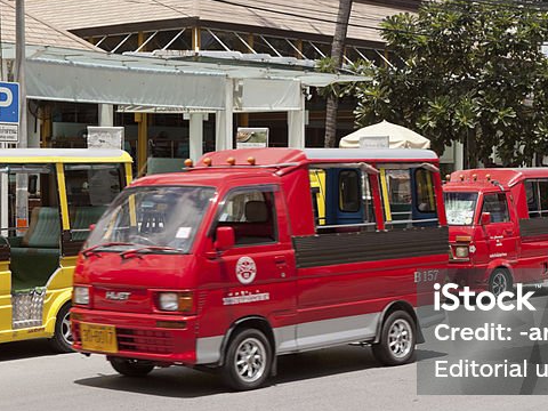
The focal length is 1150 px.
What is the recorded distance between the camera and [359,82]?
26.4 m

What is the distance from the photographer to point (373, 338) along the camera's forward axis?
12.1 m

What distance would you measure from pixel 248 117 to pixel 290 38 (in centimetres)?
301

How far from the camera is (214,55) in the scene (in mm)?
27860

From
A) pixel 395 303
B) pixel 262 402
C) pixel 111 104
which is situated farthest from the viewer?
pixel 111 104

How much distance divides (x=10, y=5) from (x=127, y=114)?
479 cm

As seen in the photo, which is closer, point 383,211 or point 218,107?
point 383,211

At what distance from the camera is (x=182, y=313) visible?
33.8 feet

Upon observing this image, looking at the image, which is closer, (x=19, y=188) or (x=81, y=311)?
(x=81, y=311)

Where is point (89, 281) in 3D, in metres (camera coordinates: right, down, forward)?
(-1.76, 0.73, 11.01)

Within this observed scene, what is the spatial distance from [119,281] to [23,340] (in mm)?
4236

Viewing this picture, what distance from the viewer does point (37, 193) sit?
1359 cm

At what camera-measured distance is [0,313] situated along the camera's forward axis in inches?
507

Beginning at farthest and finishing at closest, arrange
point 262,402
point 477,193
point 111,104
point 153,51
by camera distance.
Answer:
point 153,51
point 111,104
point 477,193
point 262,402

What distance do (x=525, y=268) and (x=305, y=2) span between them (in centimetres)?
1723

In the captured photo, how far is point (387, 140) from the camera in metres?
21.8

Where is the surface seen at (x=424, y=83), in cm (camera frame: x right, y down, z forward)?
(337, -273, 2565)

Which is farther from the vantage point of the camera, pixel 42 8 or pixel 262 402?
pixel 42 8

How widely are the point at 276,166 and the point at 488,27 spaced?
15.3 metres

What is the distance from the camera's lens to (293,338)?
11.3 meters

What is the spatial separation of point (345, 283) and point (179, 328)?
2131mm

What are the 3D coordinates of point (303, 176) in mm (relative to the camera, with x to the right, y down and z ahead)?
(289, -288, 11363)

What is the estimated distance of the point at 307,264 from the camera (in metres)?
11.3
